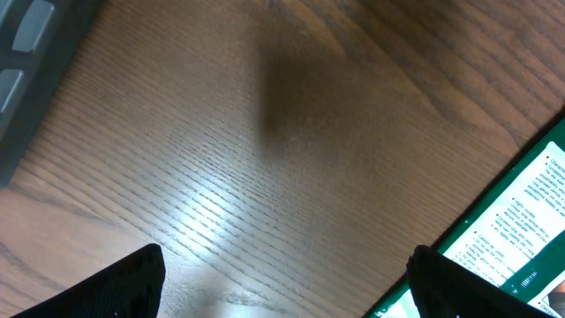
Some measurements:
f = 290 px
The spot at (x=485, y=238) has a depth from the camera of 7.9 inches.
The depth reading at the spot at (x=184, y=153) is 7.9 inches.
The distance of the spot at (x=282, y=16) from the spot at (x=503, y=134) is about 6.9 inches.
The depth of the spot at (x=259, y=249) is 8.4 inches.
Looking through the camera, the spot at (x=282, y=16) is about 7.4 inches away.
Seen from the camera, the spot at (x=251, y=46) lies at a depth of 7.5 inches.
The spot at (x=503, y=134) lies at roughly 8.0 inches from the camera.
